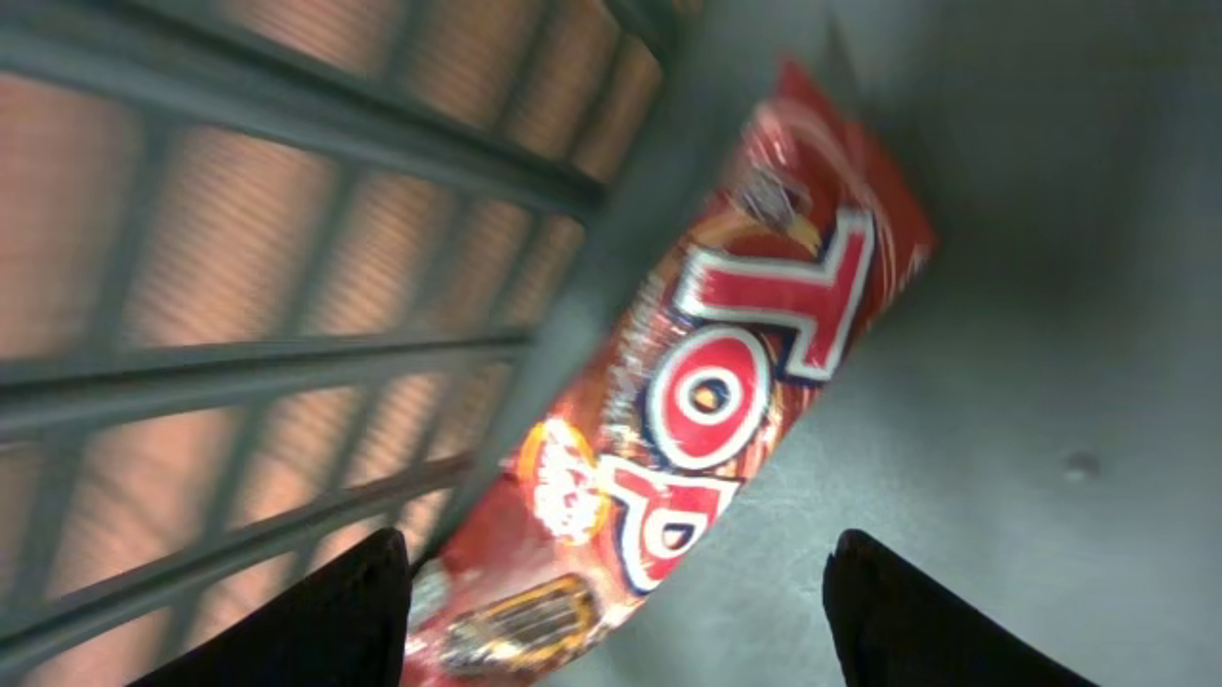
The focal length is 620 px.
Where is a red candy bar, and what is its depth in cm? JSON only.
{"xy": [804, 249], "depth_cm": 11.1}
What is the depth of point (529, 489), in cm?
15.5
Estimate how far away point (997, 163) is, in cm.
12.5
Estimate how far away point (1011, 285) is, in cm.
12.7
